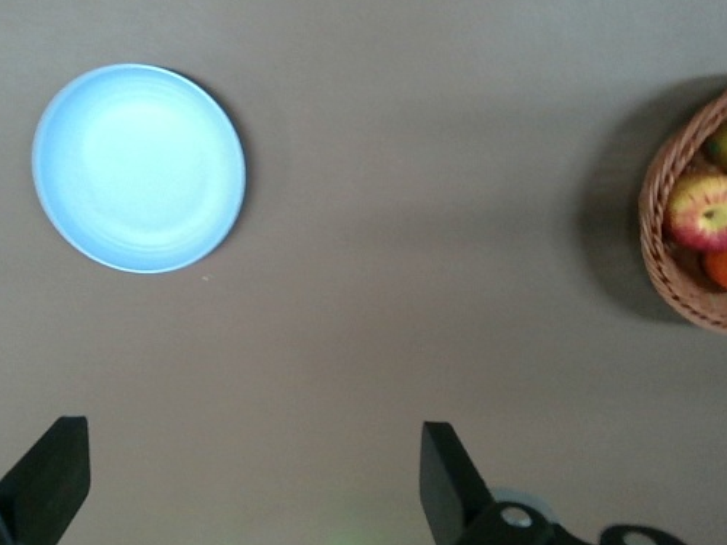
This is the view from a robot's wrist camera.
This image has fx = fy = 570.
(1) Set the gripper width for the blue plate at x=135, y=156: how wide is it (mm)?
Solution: That'd be about 202 mm.
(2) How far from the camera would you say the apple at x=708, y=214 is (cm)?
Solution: Its depth is about 48.2 cm.
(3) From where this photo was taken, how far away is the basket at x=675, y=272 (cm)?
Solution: Around 52.9 cm.
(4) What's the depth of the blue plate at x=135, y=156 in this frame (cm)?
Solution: Somewhere near 54.6 cm.
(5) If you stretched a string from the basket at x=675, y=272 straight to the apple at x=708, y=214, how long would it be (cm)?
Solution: I get 7.1 cm.
